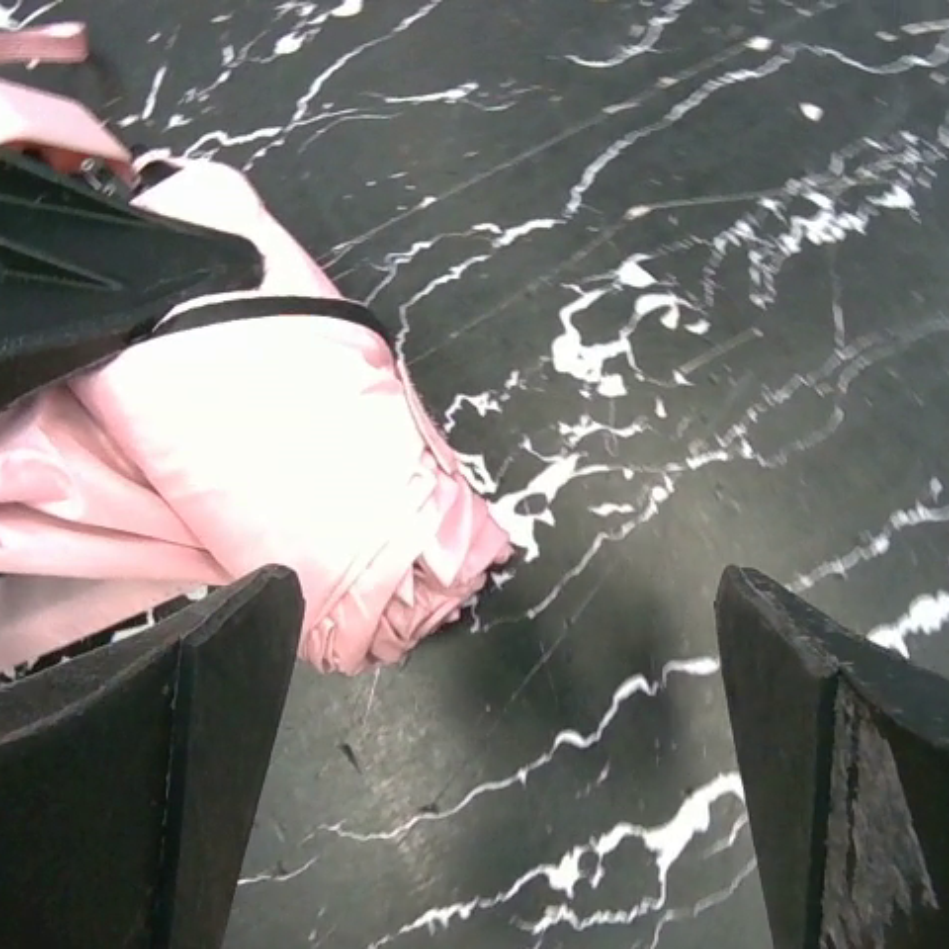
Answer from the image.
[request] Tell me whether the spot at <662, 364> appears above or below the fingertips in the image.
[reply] Above.
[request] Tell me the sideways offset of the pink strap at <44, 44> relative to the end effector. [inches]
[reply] Left by 5.7 inches.
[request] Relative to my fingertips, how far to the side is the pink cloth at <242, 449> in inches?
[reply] Left by 2.4 inches.
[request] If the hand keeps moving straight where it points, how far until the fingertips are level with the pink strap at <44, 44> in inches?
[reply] 7.4 inches.
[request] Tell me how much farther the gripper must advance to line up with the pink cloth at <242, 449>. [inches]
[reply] 1.9 inches.
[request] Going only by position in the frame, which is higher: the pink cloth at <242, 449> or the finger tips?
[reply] The pink cloth at <242, 449>.
